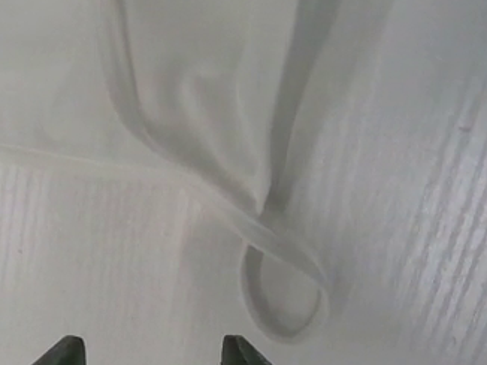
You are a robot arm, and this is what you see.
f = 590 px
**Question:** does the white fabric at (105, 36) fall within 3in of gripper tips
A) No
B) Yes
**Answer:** A)

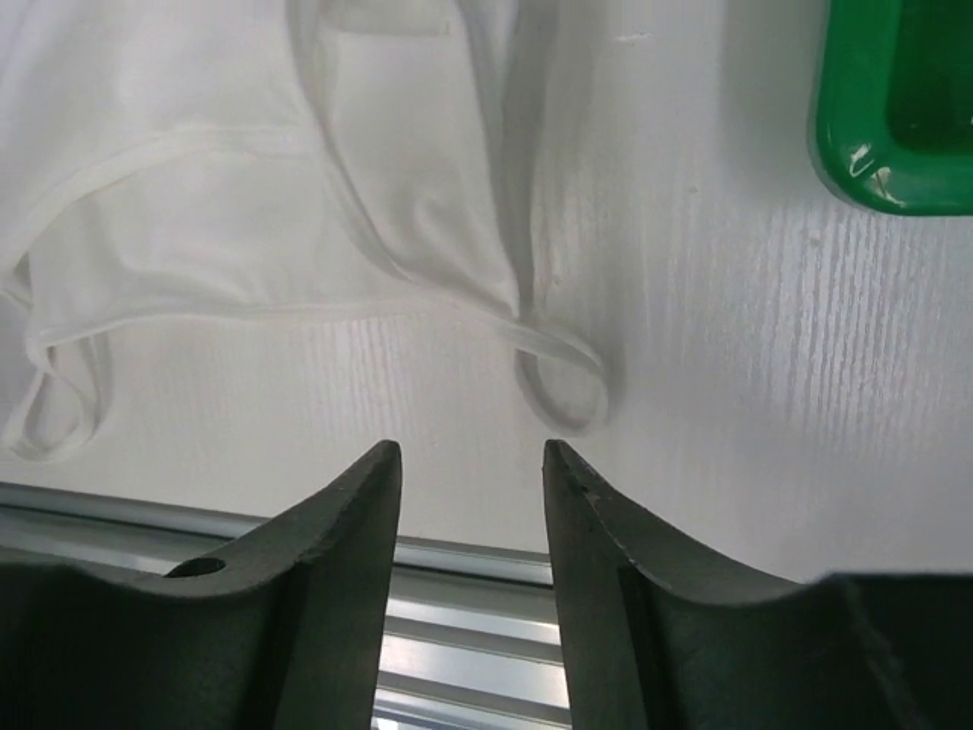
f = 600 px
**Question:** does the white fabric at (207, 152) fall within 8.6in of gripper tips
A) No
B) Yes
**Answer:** B)

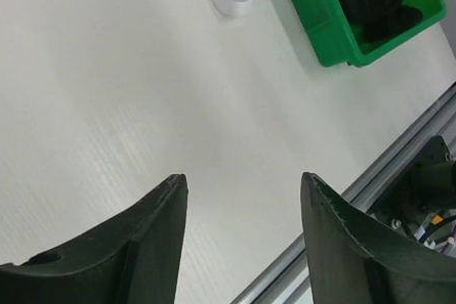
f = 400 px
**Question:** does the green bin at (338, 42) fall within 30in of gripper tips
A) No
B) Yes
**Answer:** B)

